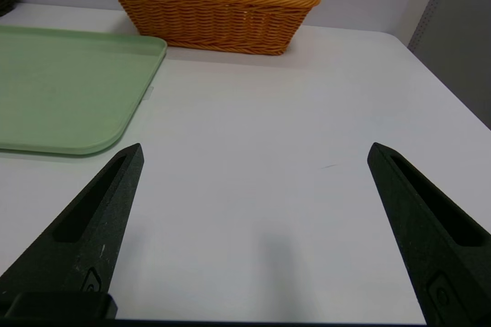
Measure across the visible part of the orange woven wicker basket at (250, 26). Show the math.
True size ≈ 23.4 cm
Edge pixels: (137, 27), (298, 27)
Size in pixels = 298 − 137 = 161 px
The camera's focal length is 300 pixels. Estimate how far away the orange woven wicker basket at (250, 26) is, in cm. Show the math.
Distance from the camera = focal length × true size ÷ size in pixels = 300 × 23.4 ÷ 161 = 43.6 cm
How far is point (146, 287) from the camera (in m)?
0.18
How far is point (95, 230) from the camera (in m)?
0.08
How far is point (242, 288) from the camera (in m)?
0.18
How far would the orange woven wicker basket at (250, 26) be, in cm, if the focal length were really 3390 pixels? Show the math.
Distance from the camera = focal length × true size ÷ size in pixels = 3390 × 23.4 ÷ 161 = 492.7 cm
